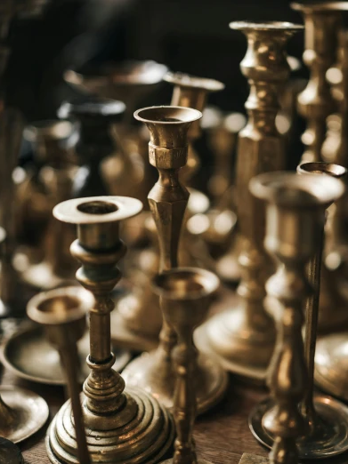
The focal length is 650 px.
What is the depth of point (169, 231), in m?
0.73
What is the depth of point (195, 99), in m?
0.83
